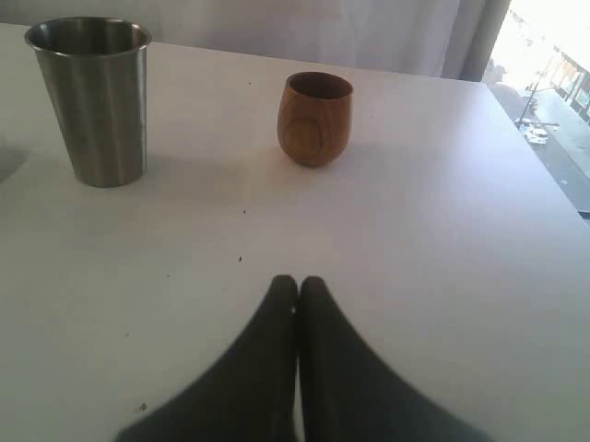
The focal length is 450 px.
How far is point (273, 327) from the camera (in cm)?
8.9
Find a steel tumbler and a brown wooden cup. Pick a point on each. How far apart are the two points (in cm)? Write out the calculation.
Steel tumbler: pixel (92, 102), depth ~ 33.6 cm
Brown wooden cup: pixel (314, 120), depth ~ 41.7 cm
Offset in the image plane ~ 16.7 cm
Depth offset = 41.7 - 33.6 = 8.1 cm
Straight-line distance = sqrt(offset in the image plane**2 + depth offset**2) = sqrt(16.7**2 + 8.1**2) = 18.6 cm
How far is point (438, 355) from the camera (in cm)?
29.6
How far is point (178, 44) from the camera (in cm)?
75.4
